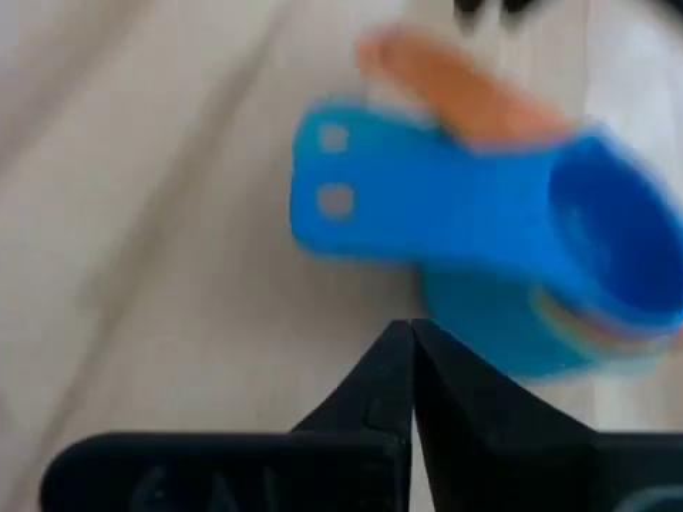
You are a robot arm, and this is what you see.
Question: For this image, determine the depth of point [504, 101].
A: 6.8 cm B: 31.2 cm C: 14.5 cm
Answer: C

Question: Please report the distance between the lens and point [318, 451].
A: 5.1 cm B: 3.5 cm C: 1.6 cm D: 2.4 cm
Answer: B

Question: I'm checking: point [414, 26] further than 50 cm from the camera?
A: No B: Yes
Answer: A

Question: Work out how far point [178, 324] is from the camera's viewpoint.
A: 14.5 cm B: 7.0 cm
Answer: A

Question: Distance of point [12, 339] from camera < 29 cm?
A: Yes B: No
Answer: A

